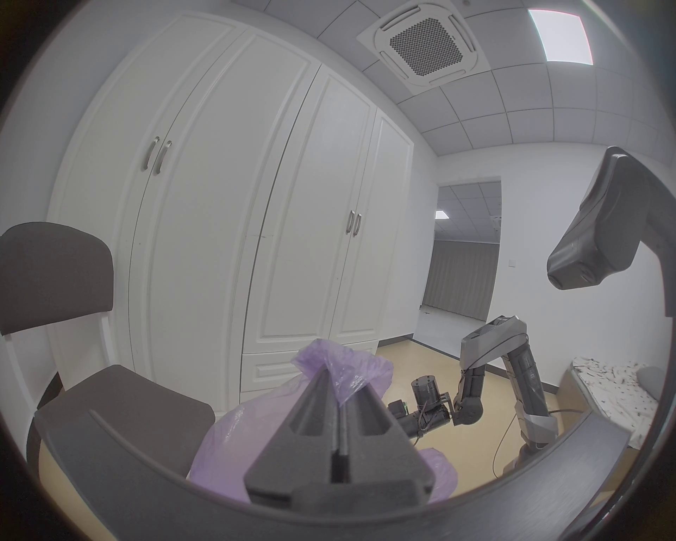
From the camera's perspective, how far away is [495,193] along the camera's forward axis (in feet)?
8.952

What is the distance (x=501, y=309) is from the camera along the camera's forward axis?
1.601 m

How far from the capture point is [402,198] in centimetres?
104.1

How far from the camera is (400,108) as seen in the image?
5.753 feet

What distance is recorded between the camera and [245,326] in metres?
0.602

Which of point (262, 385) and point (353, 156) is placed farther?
point (353, 156)

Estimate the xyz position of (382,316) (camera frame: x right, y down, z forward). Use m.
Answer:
(0.273, 0.277, 1.075)

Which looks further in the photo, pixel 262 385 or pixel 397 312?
pixel 397 312

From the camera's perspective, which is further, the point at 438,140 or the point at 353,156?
the point at 438,140

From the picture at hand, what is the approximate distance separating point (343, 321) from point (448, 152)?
9.857ft

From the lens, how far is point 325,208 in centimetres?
73.3

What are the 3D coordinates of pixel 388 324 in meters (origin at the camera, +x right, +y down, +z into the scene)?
(0.624, 0.645, 2.131)

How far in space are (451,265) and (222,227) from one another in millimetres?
5646

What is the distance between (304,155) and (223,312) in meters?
0.655

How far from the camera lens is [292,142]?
595mm

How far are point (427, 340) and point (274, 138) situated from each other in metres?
2.980

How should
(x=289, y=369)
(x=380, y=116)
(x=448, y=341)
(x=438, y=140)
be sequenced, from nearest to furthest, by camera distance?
(x=289, y=369), (x=380, y=116), (x=438, y=140), (x=448, y=341)

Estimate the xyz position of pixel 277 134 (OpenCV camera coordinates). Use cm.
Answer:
(-22.0, -50.3, 55.8)

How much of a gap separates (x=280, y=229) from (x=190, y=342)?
1.667 ft

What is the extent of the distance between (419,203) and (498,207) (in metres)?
2.675

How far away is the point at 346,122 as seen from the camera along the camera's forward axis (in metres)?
0.721

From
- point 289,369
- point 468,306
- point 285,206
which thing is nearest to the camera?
point 285,206

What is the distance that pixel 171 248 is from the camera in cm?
42.5
